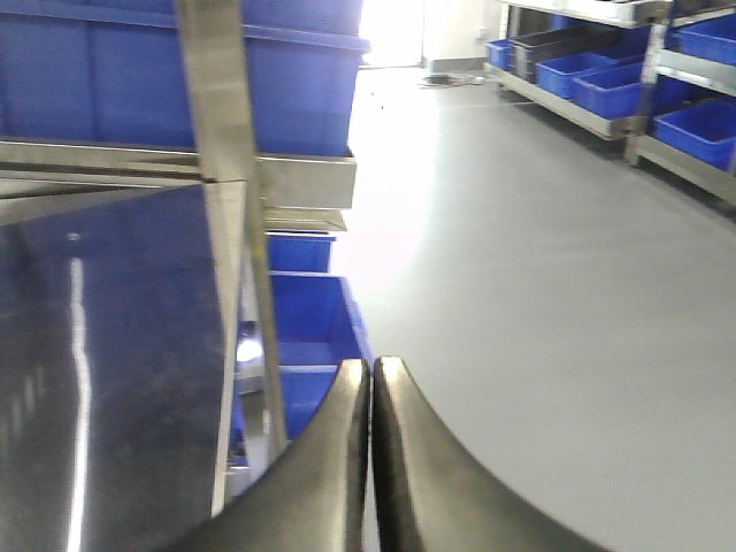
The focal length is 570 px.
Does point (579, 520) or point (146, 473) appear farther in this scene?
point (579, 520)

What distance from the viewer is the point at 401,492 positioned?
0.071 m

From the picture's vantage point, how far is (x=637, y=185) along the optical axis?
281.2 centimetres

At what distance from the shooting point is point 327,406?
0.096m

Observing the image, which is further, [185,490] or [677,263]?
[677,263]

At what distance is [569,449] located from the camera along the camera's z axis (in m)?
1.330

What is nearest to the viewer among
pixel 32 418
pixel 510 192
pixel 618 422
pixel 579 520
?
pixel 32 418

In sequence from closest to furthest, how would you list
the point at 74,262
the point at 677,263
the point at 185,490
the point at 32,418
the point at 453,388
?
the point at 185,490
the point at 32,418
the point at 74,262
the point at 453,388
the point at 677,263

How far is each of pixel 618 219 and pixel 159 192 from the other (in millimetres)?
2250

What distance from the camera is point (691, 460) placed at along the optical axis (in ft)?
4.226

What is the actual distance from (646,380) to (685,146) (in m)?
1.574

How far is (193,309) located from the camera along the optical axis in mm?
432

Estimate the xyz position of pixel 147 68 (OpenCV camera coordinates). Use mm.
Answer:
(-269, -233, 703)

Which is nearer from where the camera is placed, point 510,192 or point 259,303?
point 259,303

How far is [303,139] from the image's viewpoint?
0.783 meters

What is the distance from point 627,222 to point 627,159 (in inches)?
31.66

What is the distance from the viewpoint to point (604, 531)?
1.134m

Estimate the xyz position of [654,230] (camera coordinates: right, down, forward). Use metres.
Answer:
(1.184, -0.113, 2.359)

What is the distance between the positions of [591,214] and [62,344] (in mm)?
2456

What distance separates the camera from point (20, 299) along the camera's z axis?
1.462 ft

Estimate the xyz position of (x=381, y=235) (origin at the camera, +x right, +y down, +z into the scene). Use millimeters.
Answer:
(59, -95, 2367)

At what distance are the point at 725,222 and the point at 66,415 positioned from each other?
8.846 ft

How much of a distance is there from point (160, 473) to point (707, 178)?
9.132ft
